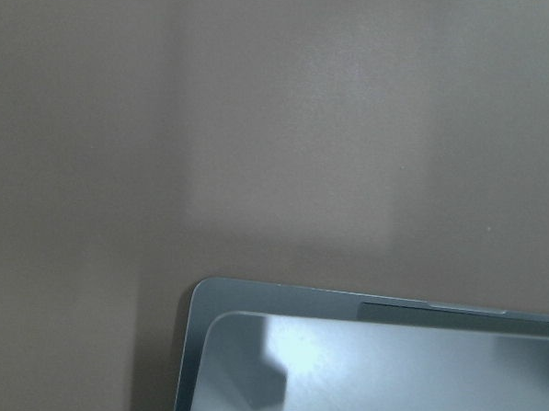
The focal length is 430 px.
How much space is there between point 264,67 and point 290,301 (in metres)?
0.117

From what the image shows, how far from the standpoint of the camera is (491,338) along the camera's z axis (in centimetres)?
24.9

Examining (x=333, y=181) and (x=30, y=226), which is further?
(x=333, y=181)

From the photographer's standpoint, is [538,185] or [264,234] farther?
[538,185]

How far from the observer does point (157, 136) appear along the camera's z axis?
0.649 feet

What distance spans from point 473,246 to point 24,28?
10.12 inches

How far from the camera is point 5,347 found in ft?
0.580

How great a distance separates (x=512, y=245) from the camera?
26.6 centimetres

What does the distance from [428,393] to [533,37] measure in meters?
0.228

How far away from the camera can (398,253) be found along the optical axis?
0.785ft

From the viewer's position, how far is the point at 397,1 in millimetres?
241

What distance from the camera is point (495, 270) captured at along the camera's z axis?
0.857 ft

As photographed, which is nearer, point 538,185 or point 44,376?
point 44,376

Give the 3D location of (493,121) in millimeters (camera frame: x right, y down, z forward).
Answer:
(133, -51, 262)

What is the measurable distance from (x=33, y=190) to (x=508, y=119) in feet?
0.871

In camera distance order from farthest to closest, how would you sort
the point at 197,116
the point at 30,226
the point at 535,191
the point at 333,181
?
the point at 535,191 > the point at 333,181 > the point at 197,116 > the point at 30,226

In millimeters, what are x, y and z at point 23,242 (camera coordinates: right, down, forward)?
(-106, 16, 179)

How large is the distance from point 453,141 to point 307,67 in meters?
0.099

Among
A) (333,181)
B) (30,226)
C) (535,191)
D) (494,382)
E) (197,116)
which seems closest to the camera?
(30,226)

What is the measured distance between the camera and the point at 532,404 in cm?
25.9

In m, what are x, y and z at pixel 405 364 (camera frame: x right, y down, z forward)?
(0.070, 0.086, 0.230)

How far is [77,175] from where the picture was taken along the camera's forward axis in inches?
7.35

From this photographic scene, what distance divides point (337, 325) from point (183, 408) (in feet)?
0.273
